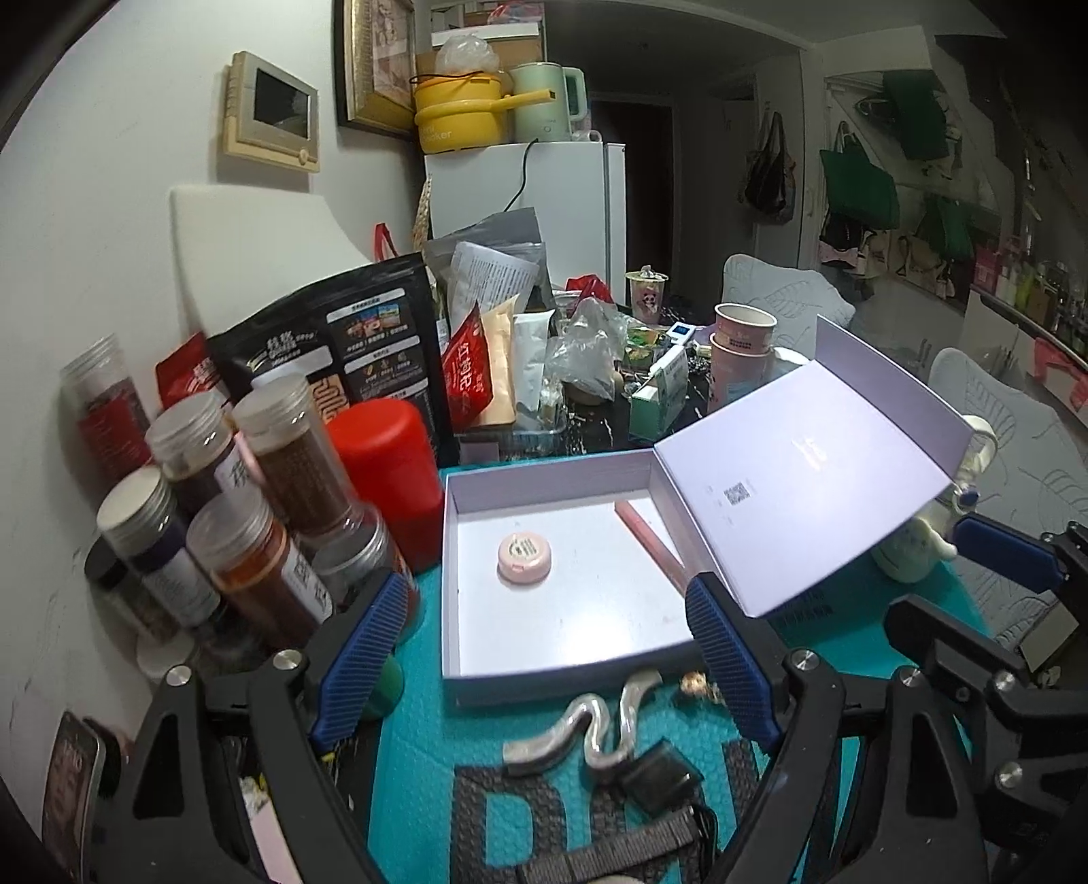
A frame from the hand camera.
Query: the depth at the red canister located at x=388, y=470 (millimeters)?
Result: The camera is 326 mm from the red canister located at x=388, y=470.
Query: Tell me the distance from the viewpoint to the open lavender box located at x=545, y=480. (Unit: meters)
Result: The camera is 0.443 m from the open lavender box located at x=545, y=480.
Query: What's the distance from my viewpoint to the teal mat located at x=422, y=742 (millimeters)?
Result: Looks like 258 mm.
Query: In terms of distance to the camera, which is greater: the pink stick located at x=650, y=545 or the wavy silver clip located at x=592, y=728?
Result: The pink stick is farther.
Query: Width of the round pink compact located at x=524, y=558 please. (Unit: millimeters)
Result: 49 mm
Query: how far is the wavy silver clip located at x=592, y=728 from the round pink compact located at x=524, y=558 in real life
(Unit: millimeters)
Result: roughly 170 mm
